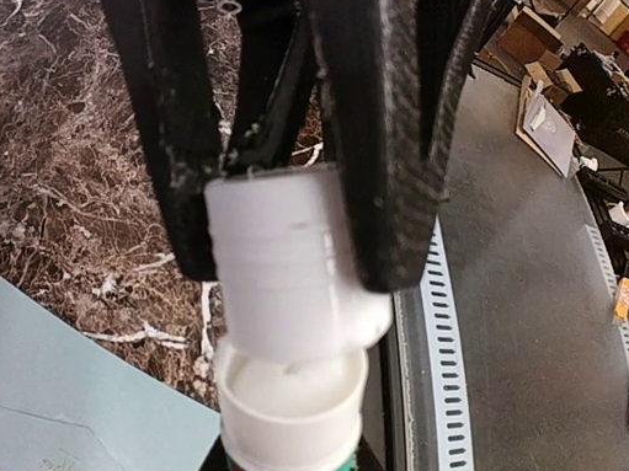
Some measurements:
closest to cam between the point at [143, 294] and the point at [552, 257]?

point at [143, 294]

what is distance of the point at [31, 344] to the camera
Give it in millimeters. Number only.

220

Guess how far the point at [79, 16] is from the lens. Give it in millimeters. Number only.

384

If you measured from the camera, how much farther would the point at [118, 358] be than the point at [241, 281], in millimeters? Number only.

191

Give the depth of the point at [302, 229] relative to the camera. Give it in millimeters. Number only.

47

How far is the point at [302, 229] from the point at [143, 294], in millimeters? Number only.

256

